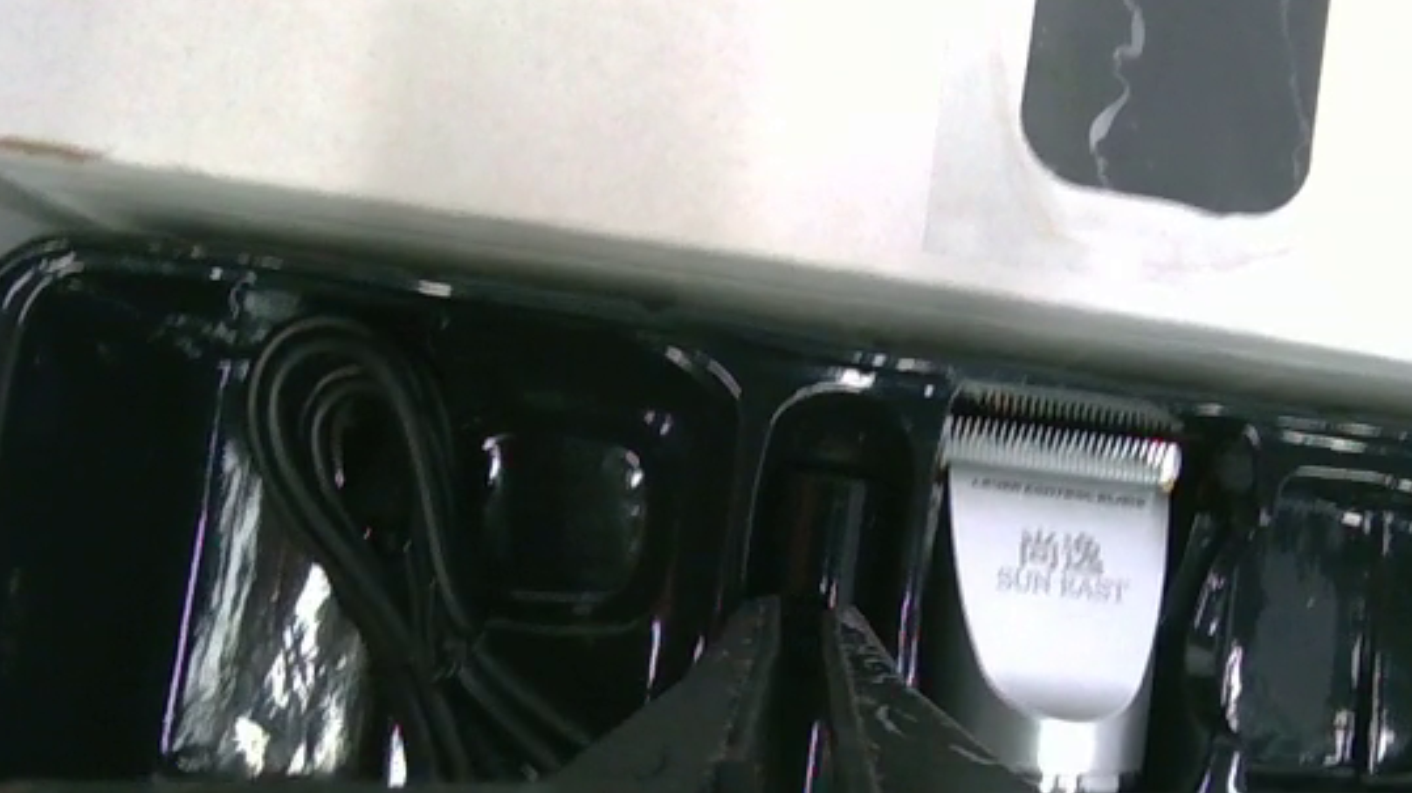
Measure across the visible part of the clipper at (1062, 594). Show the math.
True size ≈ 3.5 cm
Opposite edges: (955, 581), (1160, 607)
Size in the image = √((1160 − 955)² + (607 − 581)²) = 207 px
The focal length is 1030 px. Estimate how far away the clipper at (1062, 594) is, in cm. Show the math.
Distance from the camera = focal length × true size / size in the image = 1030 × 3.5 / 207 = 17.4 cm
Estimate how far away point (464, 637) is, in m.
0.151
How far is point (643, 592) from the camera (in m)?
0.186
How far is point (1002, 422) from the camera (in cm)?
17.1
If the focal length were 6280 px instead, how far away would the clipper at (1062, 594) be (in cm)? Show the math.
Distance from the camera = focal length × true size / size in the image = 6280 × 3.5 / 207 = 106.2 cm
